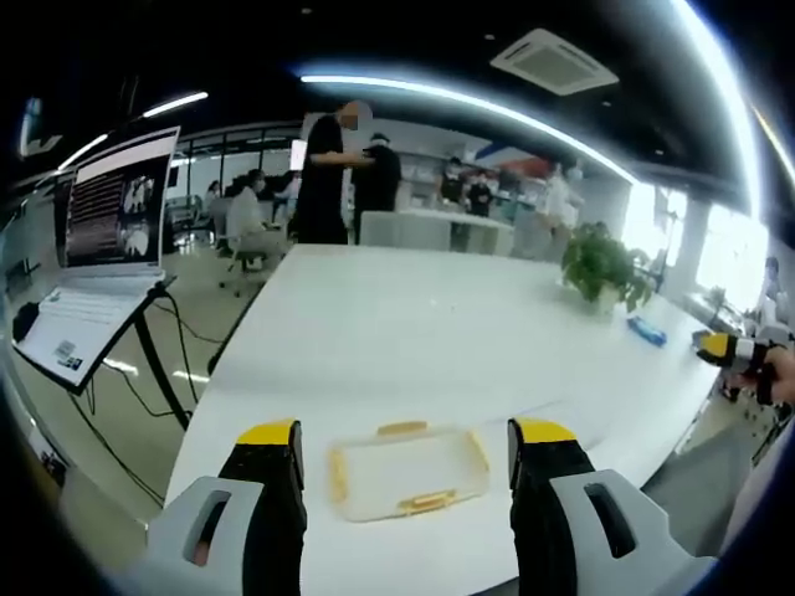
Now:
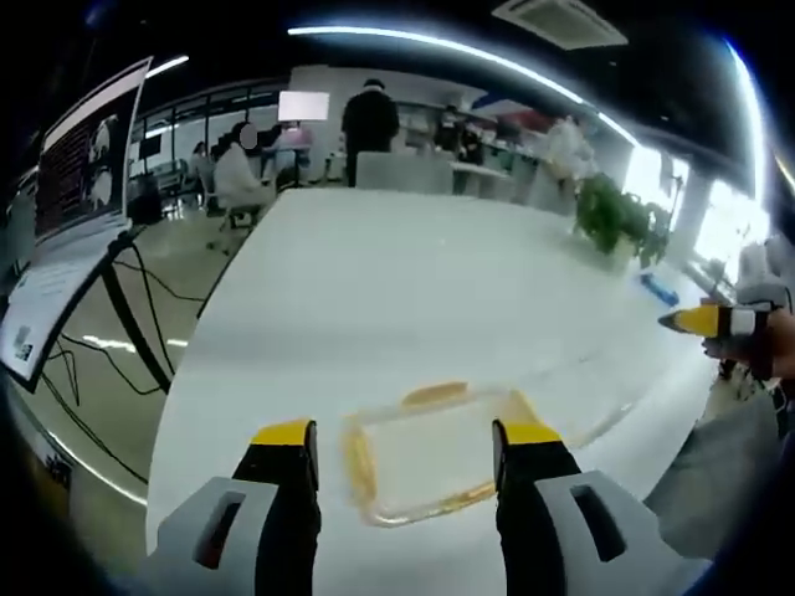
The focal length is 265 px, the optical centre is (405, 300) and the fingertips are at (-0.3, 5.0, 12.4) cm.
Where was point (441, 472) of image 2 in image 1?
[403, 486]
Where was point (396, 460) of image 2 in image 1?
[368, 474]
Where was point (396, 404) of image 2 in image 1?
[372, 434]
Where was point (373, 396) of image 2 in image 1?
[353, 427]
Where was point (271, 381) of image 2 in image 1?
[275, 412]
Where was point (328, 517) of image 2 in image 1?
[312, 512]
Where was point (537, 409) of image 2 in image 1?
[489, 446]
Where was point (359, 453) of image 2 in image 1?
[338, 466]
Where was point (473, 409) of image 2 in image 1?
[434, 442]
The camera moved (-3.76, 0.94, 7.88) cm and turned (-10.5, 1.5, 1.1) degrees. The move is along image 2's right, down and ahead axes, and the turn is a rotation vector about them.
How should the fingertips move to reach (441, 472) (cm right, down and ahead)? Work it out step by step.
In image 1: (403, 486)
Lens distortion: too large to triangulate
Depth ~ 19.2 cm
Right of the camera ~ 3.1 cm
Down from the camera ~ 14.8 cm
From the fingertips = (right, down, depth) - fingertips = (3.1, 14.8, 19.2) - (-0.3, 5.0, 12.4) = (3.4, 9.8, 6.8) cm
Would the fingertips close on that exact spot? no
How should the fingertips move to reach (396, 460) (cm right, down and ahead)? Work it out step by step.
In image 1: (368, 474)
Lens distortion: too large to triangulate
Depth ~ 19.9 cm
Right of the camera ~ -0.7 cm
Down from the camera ~ 13.8 cm
From the fingertips = (right, down, depth) - fingertips = (-0.7, 13.8, 19.9) - (-0.3, 5.0, 12.4) = (-0.4, 8.8, 7.5) cm
Would the fingertips close on that exact spot? no
